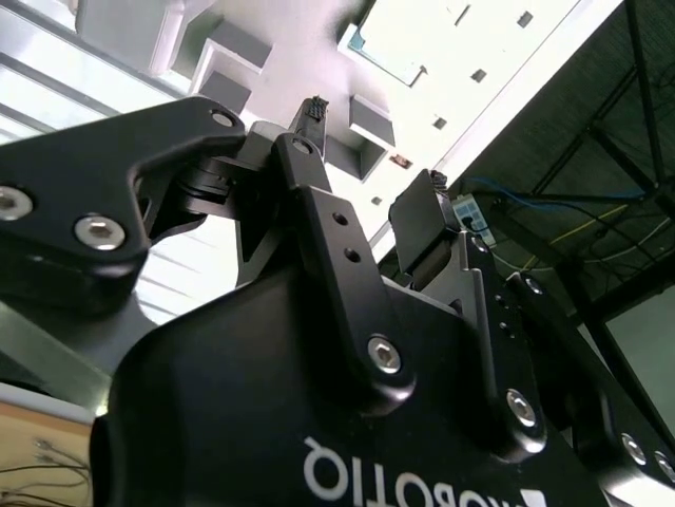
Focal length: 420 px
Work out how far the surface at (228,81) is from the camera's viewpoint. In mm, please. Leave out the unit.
269
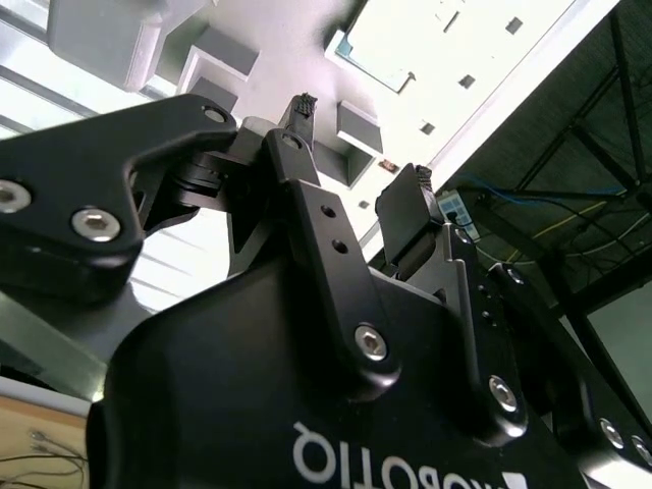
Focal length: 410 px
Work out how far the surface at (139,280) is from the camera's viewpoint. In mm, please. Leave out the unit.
401
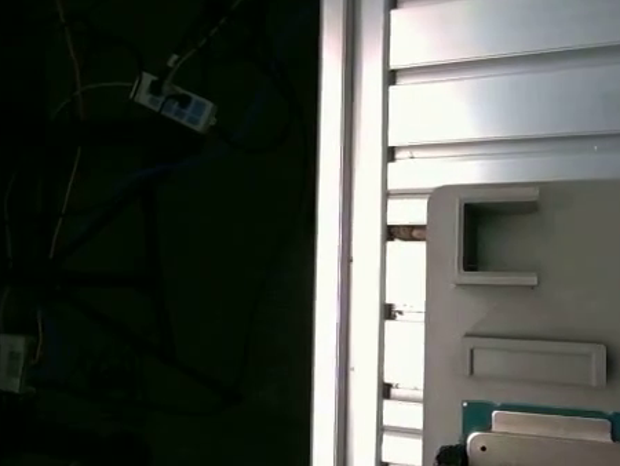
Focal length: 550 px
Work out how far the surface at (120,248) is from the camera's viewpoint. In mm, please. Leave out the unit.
1194
